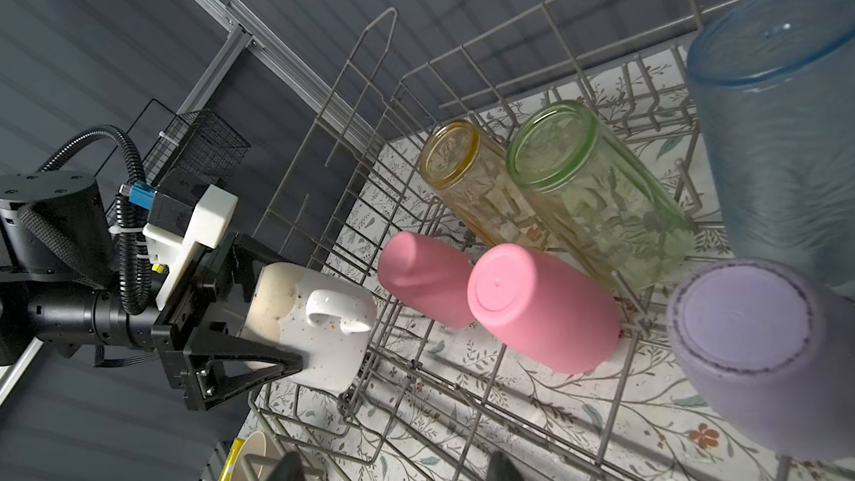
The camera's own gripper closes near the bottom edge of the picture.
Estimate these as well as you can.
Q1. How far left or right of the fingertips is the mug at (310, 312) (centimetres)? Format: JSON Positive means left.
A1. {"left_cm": 6.0}

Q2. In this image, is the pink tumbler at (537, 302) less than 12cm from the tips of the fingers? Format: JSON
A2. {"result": false}

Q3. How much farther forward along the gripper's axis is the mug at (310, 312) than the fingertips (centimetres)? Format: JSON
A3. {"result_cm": 17.4}

